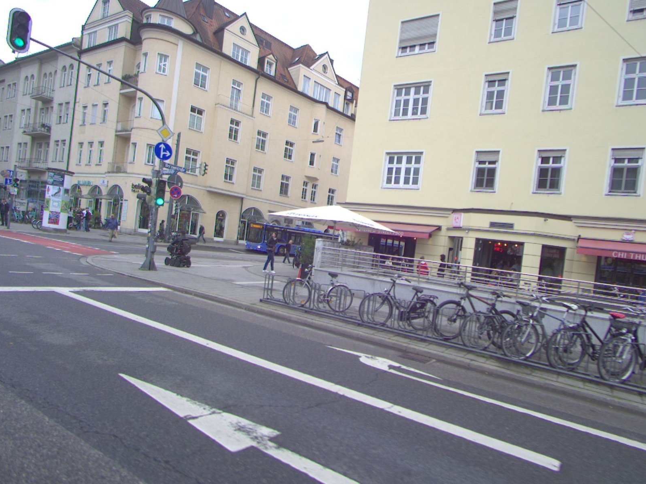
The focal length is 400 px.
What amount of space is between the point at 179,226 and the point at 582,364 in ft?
118

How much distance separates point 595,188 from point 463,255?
6.14 meters

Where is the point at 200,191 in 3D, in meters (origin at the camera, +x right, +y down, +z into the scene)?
(-11.47, -4.53, 38.54)

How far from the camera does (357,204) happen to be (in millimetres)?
22728

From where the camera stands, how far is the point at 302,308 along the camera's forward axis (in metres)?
9.09

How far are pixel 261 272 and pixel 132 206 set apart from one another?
23.5 metres

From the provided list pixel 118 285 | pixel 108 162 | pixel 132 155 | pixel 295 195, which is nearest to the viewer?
pixel 118 285

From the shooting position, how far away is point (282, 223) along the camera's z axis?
45508 mm

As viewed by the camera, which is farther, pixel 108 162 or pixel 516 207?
pixel 108 162

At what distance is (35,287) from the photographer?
860 centimetres

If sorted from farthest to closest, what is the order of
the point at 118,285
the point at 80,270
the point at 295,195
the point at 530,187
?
the point at 295,195
the point at 530,187
the point at 80,270
the point at 118,285

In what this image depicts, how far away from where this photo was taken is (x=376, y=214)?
72.9 feet

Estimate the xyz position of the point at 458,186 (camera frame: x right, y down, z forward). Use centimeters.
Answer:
(687, -267, 1980)

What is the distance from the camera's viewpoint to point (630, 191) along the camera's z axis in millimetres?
15804

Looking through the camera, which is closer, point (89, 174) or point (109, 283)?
point (109, 283)

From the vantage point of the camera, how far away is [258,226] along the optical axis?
38.1 m

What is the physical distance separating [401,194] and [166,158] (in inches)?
484

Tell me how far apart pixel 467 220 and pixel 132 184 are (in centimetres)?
2908

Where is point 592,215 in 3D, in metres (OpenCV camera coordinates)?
(11.54, -1.10, 16.41)

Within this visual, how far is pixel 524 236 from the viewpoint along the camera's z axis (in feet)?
55.5

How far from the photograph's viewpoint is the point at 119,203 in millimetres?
36695

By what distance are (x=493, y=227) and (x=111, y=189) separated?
111 ft

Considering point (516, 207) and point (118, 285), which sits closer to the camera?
point (118, 285)
